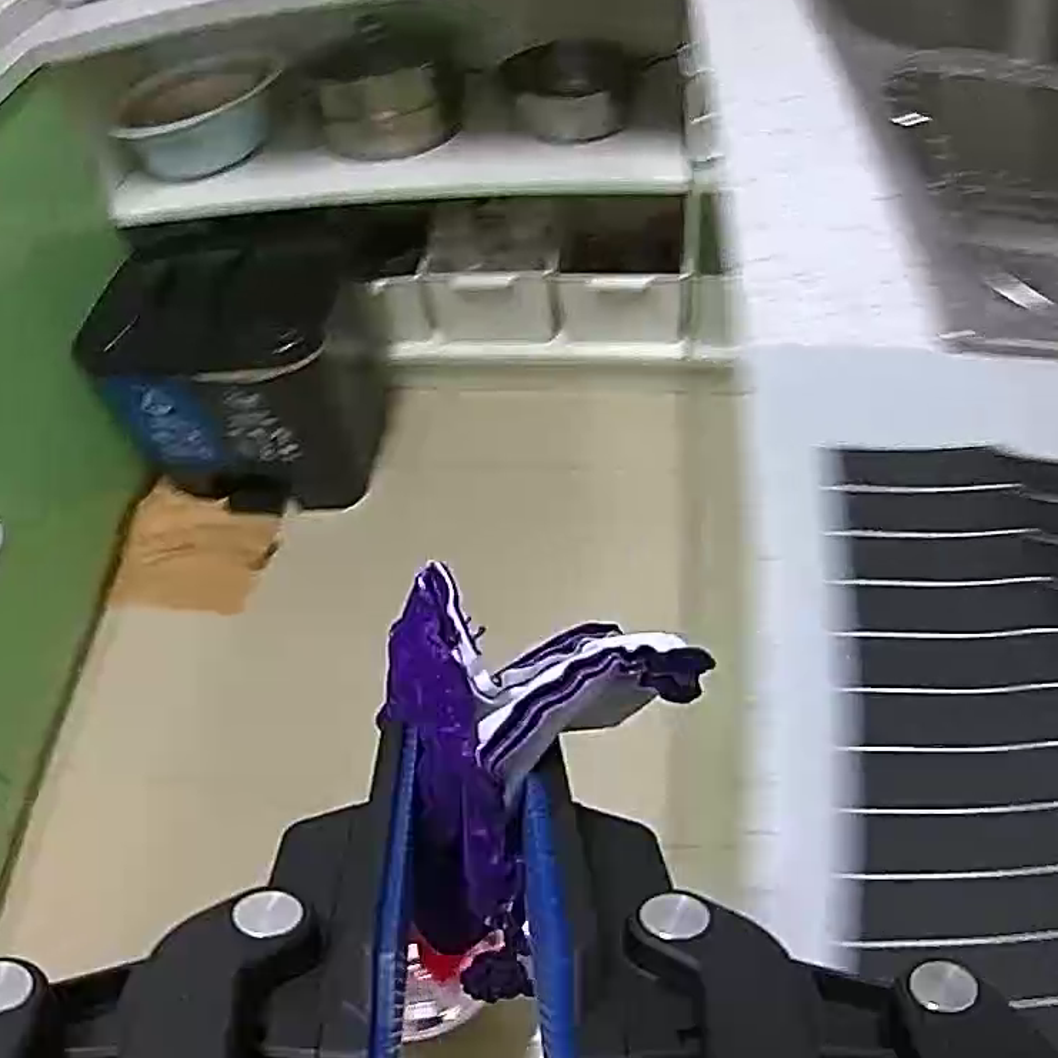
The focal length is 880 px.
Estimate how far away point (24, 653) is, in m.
1.17
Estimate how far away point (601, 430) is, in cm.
143.1
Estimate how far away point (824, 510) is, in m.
0.29
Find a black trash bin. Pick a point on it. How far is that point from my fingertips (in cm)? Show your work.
Where the fingertips would meet: pixel (465, 774), depth ≈ 12.9 cm
Black trash bin: pixel (242, 364), depth ≈ 114.5 cm
Forward = object depth − fingertip depth = 114.5 − 12.9 = 101.6 cm
Right of the fingertips ≈ -29.2 cm
Down from the fingertips ≈ -26.2 cm
Total distance = √(forward² + right² + down²) = √(101.6² + (-29.2)² + (-26.2)²) = 108.9 cm
